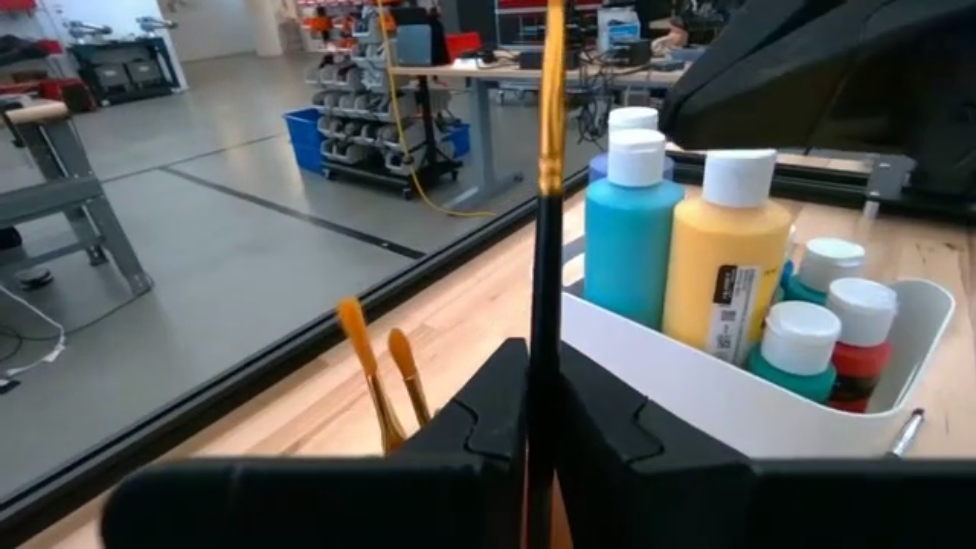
If columns are counted from the image's right edge, is the blue bottle located at column 632, row 199's column number minus the white cap located at column 862, row 299's positive or negative? Answer: Positive.
Does nudging the blue bottle located at column 632, row 199 on its right side, as the camera sees it, move it farther or closer, relative to the white cap located at column 862, row 299? Answer: Farther.
